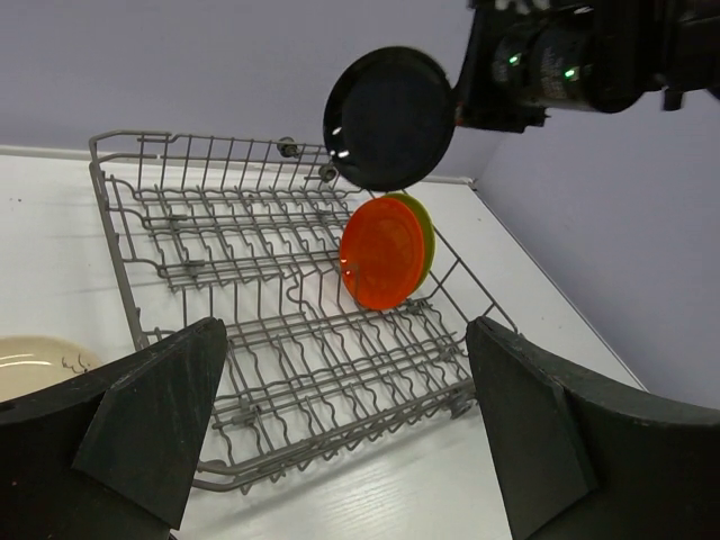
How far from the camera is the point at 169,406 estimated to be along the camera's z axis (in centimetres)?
10.7

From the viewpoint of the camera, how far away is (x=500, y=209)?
3.368 ft

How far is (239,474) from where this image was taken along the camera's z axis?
31.5 centimetres

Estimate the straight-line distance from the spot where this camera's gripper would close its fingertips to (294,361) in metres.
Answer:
0.372

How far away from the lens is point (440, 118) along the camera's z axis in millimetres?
439

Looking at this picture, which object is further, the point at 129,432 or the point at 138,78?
the point at 138,78

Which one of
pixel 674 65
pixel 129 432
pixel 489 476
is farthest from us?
pixel 489 476

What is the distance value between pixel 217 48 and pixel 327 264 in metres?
0.332

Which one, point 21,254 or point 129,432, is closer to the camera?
point 129,432

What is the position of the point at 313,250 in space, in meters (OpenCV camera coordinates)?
(-0.074, -0.039, 0.653)

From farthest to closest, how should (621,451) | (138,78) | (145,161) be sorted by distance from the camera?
(145,161) → (138,78) → (621,451)

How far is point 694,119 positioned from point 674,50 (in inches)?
24.40

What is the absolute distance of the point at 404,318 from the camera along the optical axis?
0.627 metres

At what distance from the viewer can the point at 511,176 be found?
99.4 centimetres

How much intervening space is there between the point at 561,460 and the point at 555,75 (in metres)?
0.249

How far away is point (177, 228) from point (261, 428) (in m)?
0.293

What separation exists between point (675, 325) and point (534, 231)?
1.055 feet

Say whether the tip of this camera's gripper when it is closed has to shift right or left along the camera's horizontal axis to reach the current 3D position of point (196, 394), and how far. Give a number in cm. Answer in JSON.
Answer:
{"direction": "left", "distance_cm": 4.1}

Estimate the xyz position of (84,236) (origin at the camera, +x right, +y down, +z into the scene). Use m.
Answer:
(-0.329, -0.047, 0.516)

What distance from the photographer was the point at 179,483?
0.113 metres

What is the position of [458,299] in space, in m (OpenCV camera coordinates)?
(0.153, 0.038, 0.709)

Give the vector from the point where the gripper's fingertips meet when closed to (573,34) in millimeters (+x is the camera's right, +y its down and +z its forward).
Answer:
(126, -154, 99)

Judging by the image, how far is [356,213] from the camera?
24.29 inches

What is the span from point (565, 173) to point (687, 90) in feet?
2.323

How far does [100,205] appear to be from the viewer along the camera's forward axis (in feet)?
1.536

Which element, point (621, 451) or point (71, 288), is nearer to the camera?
point (621, 451)

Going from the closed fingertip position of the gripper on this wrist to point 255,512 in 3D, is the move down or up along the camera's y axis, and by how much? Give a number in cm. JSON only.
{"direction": "down", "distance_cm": 19.2}
